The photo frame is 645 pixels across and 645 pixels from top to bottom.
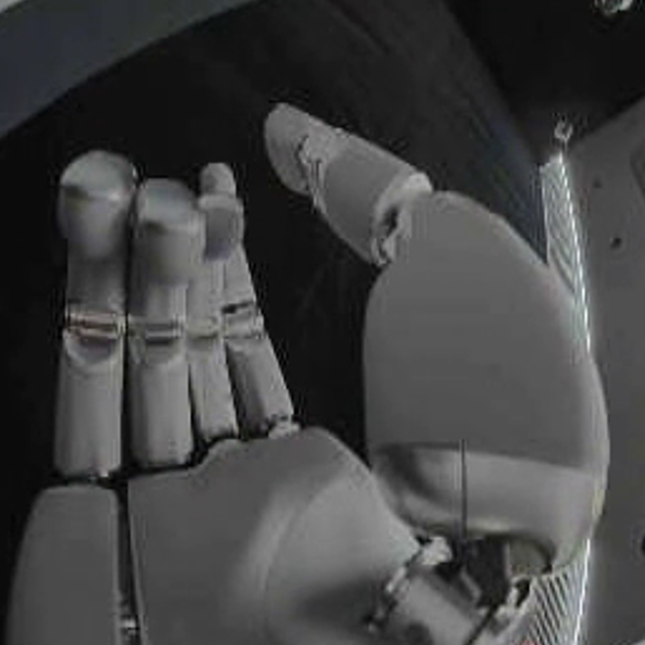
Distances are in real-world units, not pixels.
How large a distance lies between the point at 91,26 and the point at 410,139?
1.388 metres

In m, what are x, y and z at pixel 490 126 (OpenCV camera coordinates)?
(1.239, -1.069, 2.071)

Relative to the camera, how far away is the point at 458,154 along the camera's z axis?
5.377ft

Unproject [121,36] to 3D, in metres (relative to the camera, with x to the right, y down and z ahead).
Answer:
(-0.205, -0.224, 0.246)

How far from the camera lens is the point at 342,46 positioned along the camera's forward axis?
117.5 cm

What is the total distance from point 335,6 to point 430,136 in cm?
67.7

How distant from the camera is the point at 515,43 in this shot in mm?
2265

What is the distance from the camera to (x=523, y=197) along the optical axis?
2254 millimetres

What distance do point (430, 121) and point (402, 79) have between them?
0.228 m

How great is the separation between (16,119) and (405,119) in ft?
4.849

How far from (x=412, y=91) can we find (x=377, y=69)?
0.843ft

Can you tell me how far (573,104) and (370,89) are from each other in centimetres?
264.6

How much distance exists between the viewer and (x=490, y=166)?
1900 mm

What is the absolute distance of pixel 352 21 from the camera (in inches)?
48.89

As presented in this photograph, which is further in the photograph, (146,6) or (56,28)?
(146,6)

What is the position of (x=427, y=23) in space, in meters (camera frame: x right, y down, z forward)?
(0.722, -1.506, 1.743)

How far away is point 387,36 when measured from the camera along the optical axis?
55.27 inches

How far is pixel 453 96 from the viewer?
1757 mm

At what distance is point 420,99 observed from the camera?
1488mm
